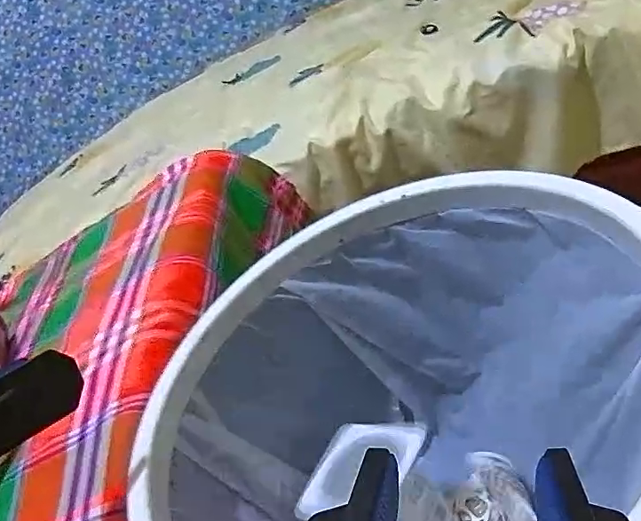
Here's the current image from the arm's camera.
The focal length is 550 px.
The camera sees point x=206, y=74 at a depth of 1429 millimetres.
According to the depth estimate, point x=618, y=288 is 195 millimetres from the camera.
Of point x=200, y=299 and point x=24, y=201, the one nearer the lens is point x=200, y=299.
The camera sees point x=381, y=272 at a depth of 300 millimetres.
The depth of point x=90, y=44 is 1373 millimetres.
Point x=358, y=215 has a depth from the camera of 289 millimetres.
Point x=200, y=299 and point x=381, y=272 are 124 millimetres apart.
